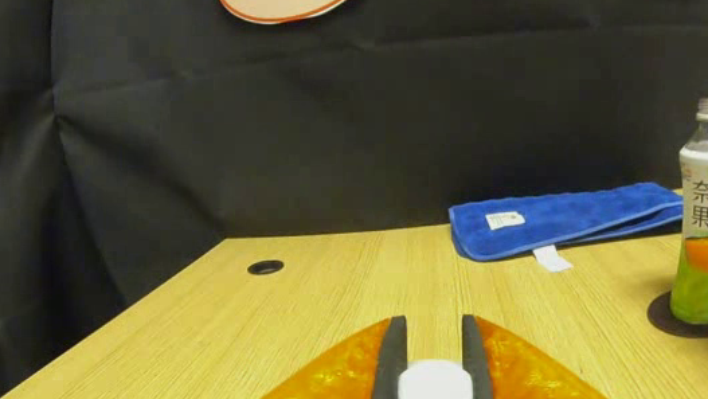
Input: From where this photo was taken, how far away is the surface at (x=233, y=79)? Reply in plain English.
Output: Looking through the camera, the surface at (x=233, y=79) is about 66.9 centimeters away.
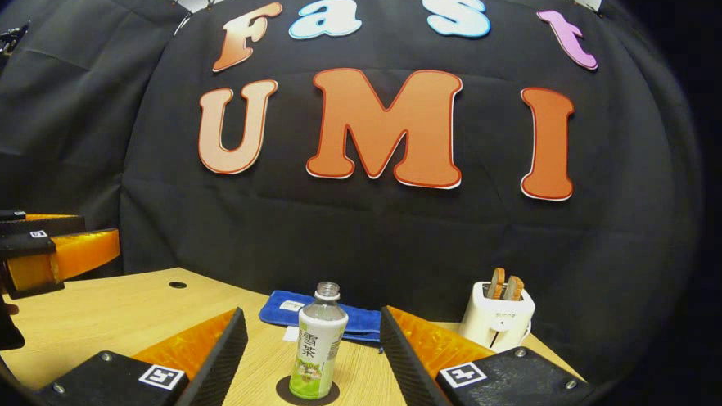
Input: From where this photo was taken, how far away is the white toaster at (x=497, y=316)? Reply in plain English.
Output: Looking through the camera, the white toaster at (x=497, y=316) is about 35.2 centimeters away.
